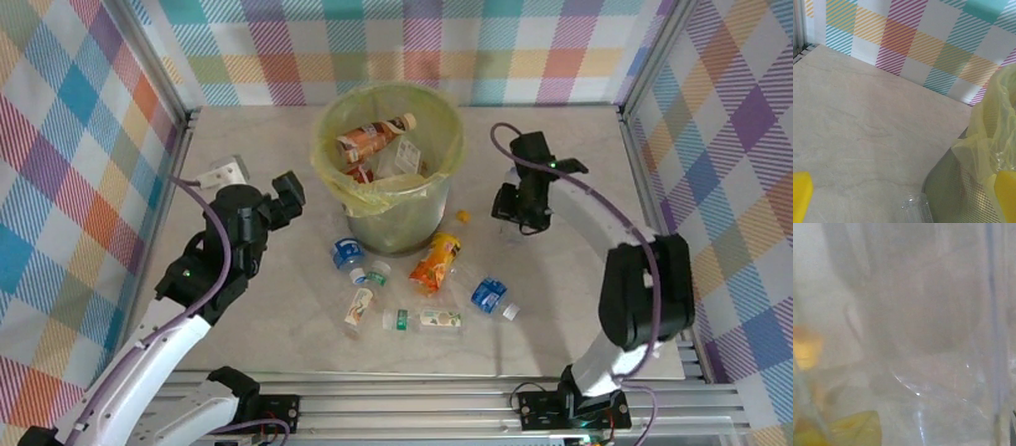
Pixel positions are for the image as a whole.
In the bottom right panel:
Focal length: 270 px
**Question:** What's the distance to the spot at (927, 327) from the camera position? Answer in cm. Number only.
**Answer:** 17.8

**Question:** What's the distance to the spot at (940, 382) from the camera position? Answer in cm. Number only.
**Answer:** 18.1

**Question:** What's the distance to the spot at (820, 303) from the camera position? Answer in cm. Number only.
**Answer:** 19.6

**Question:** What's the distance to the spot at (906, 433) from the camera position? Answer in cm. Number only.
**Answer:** 19.0

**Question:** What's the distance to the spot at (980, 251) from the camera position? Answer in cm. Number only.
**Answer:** 15.8

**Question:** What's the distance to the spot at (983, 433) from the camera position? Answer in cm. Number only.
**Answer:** 17.6

